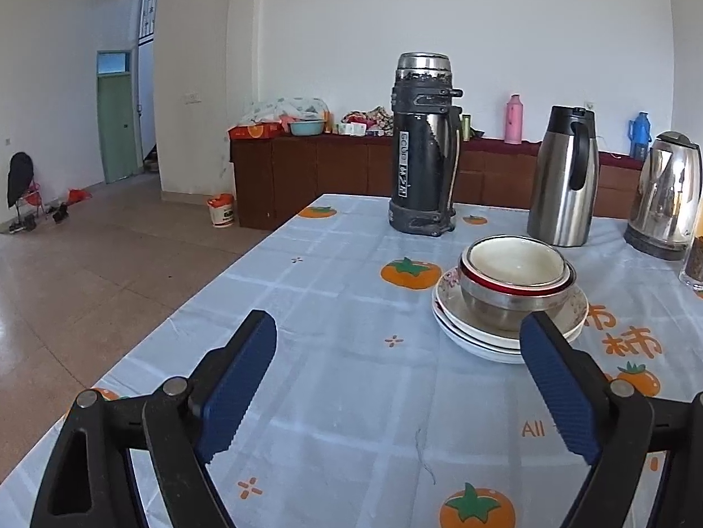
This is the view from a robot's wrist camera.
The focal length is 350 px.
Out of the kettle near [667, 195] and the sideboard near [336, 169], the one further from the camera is the sideboard.
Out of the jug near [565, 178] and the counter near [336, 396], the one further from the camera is the jug.
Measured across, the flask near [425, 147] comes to 11.7 centimeters.
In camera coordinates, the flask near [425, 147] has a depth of 59.8 centimeters.
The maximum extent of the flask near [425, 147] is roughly 33.2 centimeters.
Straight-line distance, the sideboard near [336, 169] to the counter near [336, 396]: 228.7 centimeters.
